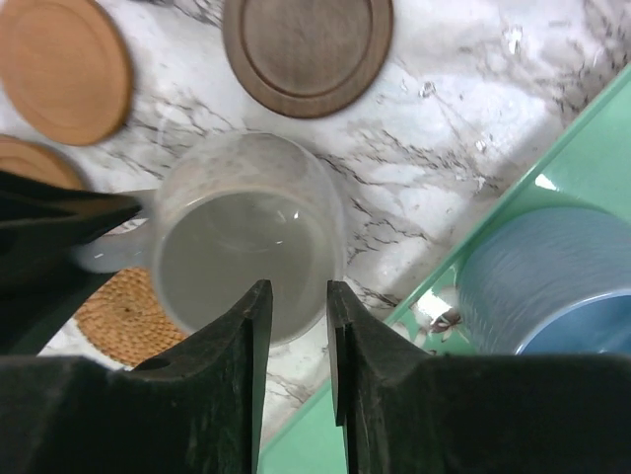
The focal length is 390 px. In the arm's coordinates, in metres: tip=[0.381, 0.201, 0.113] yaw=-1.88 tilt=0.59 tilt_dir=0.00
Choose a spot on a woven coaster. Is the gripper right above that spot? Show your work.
Woven coaster: at (123, 320)
Where the gripper would land: (334, 220)
Gap right in the picture ≈ -0.160 m
Gap up in the picture ≈ -0.087 m
Picture right, in the arm's axes = (cos(yaw), sin(yaw)) = (cos(-1.88), sin(-1.88)) = (-0.304, -0.953)
Picture up, in the arm's axes = (-sin(yaw), cos(yaw)) = (0.953, -0.304)
Move = gap right × picture right + gap up × picture up = -0.160 × (-0.304, -0.953) + (-0.087) × (0.953, -0.304) = (-0.034, 0.179) m
New position = tip + move = (0.381, 0.201) + (-0.034, 0.179) = (0.347, 0.380) m
Distance to move = √((-0.034)² + 0.179²) = 0.182 m
Lined up (within 0.02 m)? 0.182 ≥ 0.02, so no
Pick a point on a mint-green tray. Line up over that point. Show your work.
Mint-green tray: at (584, 170)
Where the gripper would land: (334, 220)
Gap right in the picture ≈ 0.131 m
Gap up in the picture ≈ 0.034 m
Picture right, in the arm's axes = (cos(yaw), sin(yaw)) = (cos(-1.88), sin(-1.88)) = (-0.304, -0.953)
Picture up, in the arm's axes = (-sin(yaw), cos(yaw)) = (0.953, -0.304)
Move = gap right × picture right + gap up × picture up = 0.131 × (-0.304, -0.953) + 0.034 × (0.953, -0.304) = (-0.007, -0.135) m
New position = tip + move = (0.381, 0.201) + (-0.007, -0.135) = (0.374, 0.066) m
Distance to move = √((-0.007)² + (-0.135)²) = 0.135 m
Lined up to begin with (within 0.02 m)? 0.135 ≥ 0.02, so no
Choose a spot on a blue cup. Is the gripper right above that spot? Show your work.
Blue cup: at (544, 286)
Where the gripper would land: (334, 220)
Gap right in the picture ≈ 0.095 m
Gap up in the picture ≈ -0.003 m
Picture right, in the arm's axes = (cos(yaw), sin(yaw)) = (cos(-1.88), sin(-1.88)) = (-0.304, -0.953)
Picture up, in the arm's axes = (-sin(yaw), cos(yaw)) = (0.953, -0.304)
Move = gap right × picture right + gap up × picture up = 0.095 × (-0.304, -0.953) + (-0.003) × (0.953, -0.304) = (-0.032, -0.090) m
New position = tip + move = (0.381, 0.201) + (-0.032, -0.090) = (0.349, 0.111) m
Distance to move = √((-0.032)² + (-0.090)²) = 0.096 m
Lined up (within 0.02 m)? 0.096 ≥ 0.02, so no
